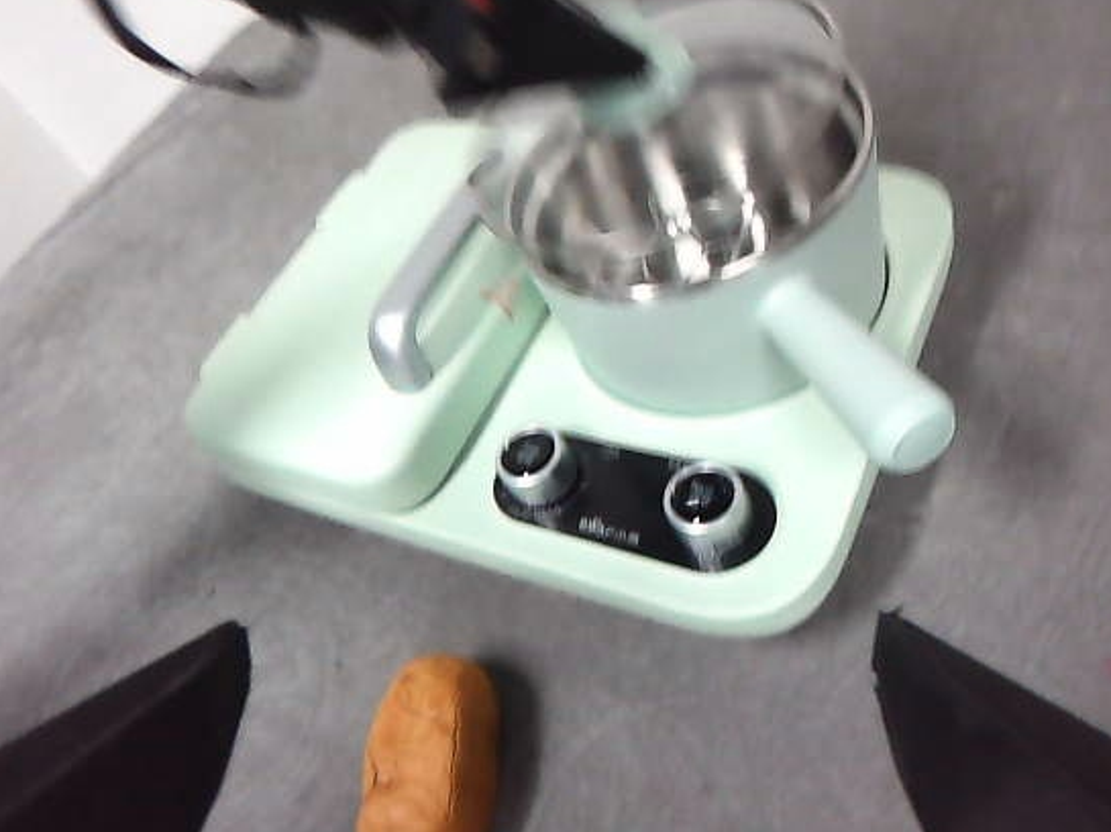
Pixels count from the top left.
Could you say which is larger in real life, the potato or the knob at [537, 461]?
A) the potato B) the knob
A
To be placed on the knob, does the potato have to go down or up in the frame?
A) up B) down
A
